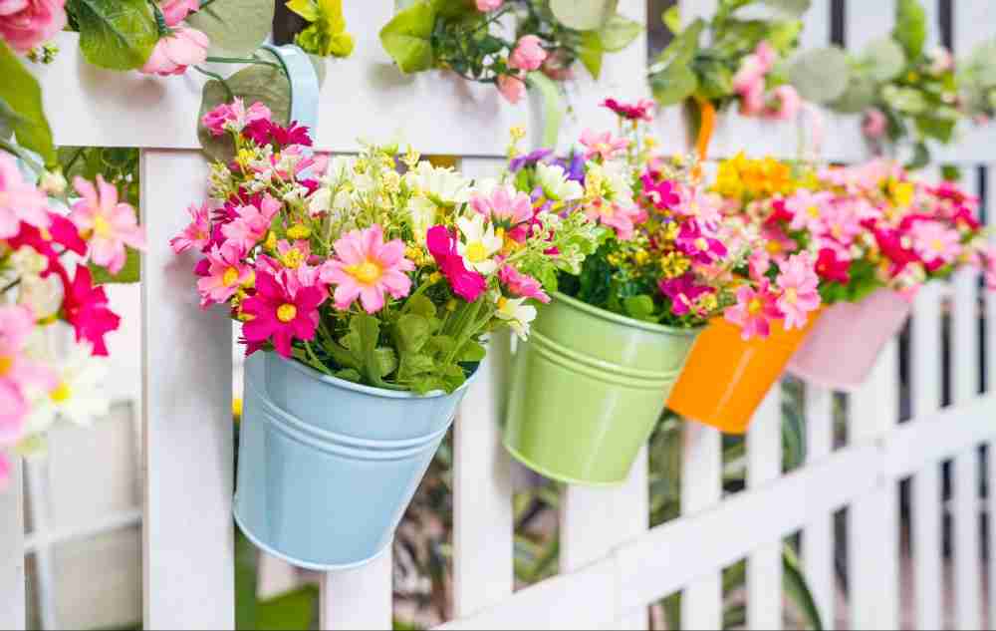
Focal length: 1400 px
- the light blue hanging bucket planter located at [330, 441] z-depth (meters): 0.703
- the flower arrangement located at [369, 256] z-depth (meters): 0.634
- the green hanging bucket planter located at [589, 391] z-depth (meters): 0.848
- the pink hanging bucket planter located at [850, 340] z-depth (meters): 1.118
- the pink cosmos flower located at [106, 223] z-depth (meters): 0.584
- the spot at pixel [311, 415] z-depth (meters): 0.700
